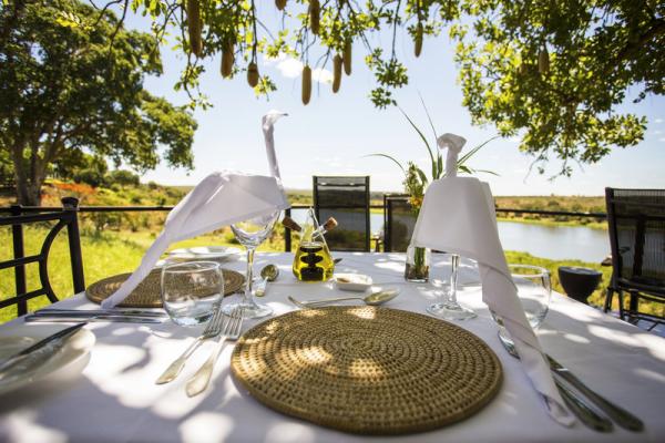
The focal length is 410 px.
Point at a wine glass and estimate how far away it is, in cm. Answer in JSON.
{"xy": [251, 243], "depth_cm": 72.9}
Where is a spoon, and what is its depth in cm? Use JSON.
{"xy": [366, 299], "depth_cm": 74.2}
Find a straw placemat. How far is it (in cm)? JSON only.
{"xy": [368, 369], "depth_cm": 48.8}
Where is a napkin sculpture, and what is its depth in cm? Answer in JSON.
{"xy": [480, 243], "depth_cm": 51.8}
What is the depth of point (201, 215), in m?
0.621
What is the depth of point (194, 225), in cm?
61.6
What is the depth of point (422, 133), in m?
0.837
